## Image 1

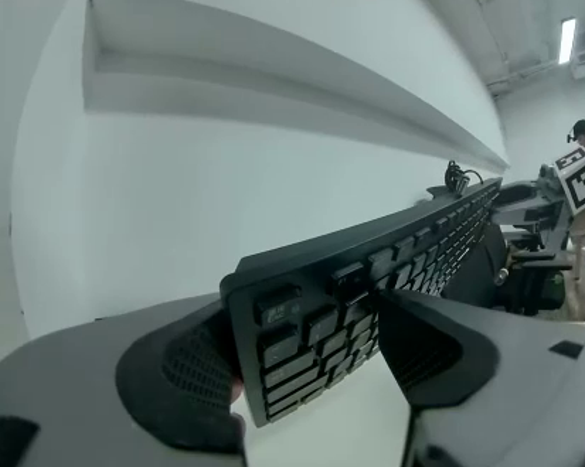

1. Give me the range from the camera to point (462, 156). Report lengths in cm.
129.9cm
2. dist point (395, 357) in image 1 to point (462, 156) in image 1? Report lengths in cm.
186.3cm
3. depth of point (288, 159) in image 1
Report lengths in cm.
51.0cm
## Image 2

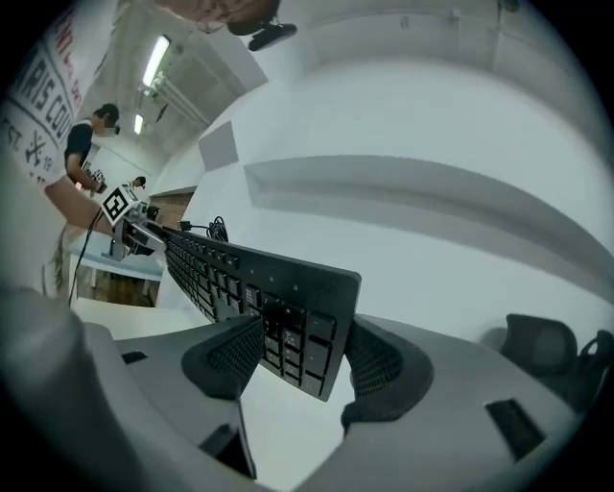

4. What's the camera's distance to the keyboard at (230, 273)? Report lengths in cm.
10.4cm
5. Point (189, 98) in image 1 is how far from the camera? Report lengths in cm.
37.9cm
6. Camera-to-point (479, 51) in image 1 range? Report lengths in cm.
161.0cm
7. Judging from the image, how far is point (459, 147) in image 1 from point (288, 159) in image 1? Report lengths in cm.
158.0cm
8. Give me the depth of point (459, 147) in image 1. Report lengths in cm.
127.8cm
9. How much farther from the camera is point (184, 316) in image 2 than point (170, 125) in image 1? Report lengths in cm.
7.5cm
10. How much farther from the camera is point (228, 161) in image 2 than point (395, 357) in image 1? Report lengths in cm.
54.3cm
